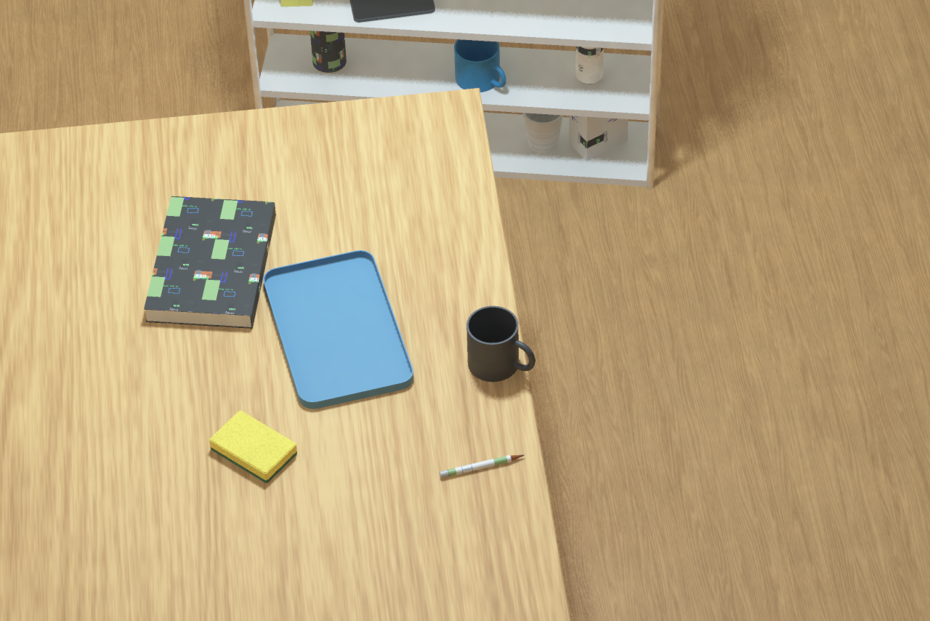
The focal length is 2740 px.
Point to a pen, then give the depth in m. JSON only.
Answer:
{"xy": [478, 465], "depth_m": 4.078}

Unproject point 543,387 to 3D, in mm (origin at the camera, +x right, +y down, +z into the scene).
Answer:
(145, 142, 5035)

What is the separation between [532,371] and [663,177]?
1.859ft

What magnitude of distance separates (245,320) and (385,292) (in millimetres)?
223

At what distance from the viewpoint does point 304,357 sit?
13.907 ft

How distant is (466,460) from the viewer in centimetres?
409.8

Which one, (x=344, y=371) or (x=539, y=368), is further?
(x=539, y=368)

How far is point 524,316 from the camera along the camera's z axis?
5154 millimetres

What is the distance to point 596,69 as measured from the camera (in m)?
5.262

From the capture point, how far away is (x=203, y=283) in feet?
14.145

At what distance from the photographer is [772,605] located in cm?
469.5

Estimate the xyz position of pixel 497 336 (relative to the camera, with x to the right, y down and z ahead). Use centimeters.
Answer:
(5.0, 4.0, 423.6)

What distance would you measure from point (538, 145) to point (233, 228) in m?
1.152

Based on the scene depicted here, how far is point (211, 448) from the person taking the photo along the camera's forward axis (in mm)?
4118

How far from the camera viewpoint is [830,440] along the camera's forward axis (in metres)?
4.937

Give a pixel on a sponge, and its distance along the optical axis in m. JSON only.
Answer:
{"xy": [253, 446], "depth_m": 4.093}

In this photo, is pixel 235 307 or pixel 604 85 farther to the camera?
pixel 604 85

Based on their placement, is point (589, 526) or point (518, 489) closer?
point (518, 489)

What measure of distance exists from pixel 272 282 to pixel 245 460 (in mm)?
381
